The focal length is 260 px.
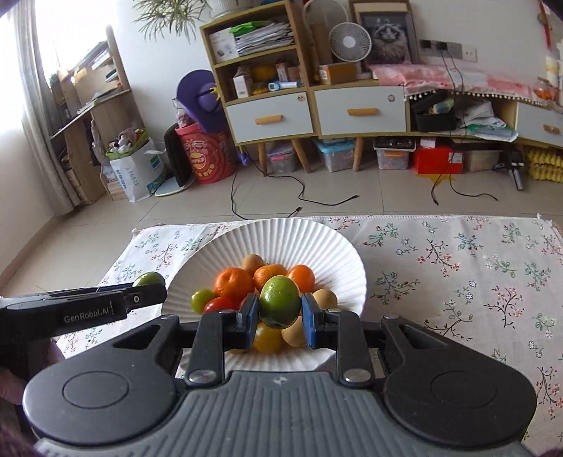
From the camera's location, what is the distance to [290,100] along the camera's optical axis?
0.945 m

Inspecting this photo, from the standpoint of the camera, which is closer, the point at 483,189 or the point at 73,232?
the point at 483,189

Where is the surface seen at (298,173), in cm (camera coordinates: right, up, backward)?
(8.9, 30.7, -120.4)

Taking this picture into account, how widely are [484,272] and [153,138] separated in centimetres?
181.0

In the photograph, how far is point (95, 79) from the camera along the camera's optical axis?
4.364 ft

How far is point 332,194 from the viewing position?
1.019m

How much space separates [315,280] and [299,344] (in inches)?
2.89

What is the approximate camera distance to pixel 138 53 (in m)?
1.104

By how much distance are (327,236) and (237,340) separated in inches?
7.95

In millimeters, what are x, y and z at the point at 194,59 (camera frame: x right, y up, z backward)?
(-442, 931, -1077)

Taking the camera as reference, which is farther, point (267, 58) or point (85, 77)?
point (85, 77)

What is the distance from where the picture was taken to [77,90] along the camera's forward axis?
1.445m

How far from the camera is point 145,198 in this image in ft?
4.802

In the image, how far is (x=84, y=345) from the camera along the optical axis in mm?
278

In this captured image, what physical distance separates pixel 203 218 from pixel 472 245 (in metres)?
1.022

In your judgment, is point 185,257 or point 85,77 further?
point 85,77

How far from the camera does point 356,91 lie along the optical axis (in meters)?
0.857

